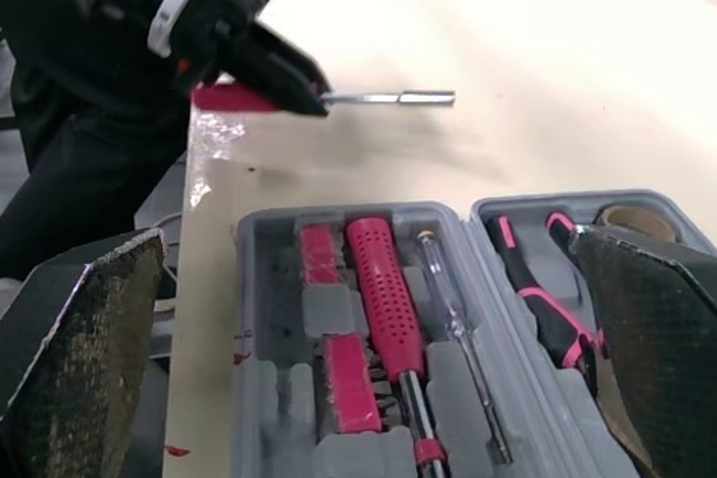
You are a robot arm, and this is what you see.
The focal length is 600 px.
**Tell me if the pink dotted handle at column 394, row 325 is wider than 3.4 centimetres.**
no

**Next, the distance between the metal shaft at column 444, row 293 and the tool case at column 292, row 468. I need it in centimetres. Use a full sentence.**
The segment joining the metal shaft at column 444, row 293 and the tool case at column 292, row 468 has a length of 11.0 centimetres.

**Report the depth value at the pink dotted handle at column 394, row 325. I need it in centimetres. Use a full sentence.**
Seen from the camera, the pink dotted handle at column 394, row 325 lies at a depth of 26.3 centimetres.

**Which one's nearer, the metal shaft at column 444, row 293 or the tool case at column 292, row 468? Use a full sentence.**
Between the metal shaft at column 444, row 293 and the tool case at column 292, row 468, the lens is nearest to the tool case.

